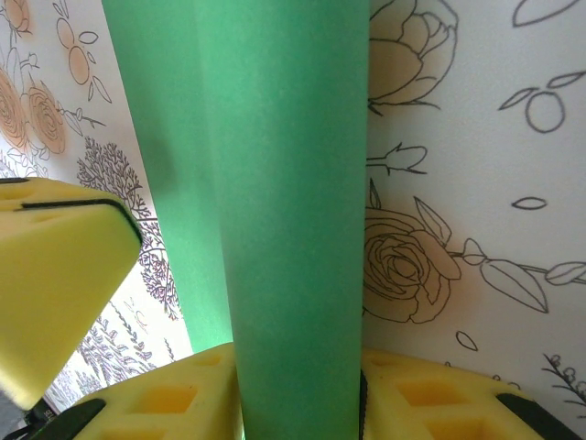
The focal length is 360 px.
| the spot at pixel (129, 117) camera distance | 11 centimeters |
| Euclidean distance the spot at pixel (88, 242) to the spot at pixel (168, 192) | 4 centimeters |
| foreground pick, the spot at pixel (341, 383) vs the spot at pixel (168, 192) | the spot at pixel (341, 383) |
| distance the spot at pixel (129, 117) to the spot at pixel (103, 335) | 14 centimeters |
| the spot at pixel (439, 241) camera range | 7 centimeters |
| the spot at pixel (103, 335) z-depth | 20 centimeters |
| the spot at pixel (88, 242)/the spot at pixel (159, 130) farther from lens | the spot at pixel (159, 130) |
